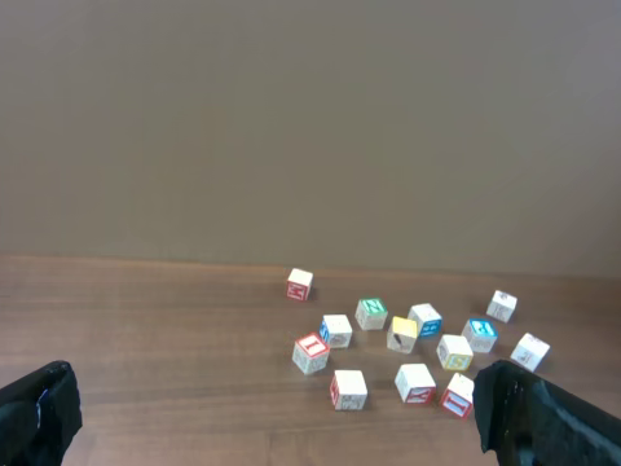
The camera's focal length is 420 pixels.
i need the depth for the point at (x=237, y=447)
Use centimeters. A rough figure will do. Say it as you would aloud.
forty centimetres
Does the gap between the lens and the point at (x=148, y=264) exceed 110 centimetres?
no
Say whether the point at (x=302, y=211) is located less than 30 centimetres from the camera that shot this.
no
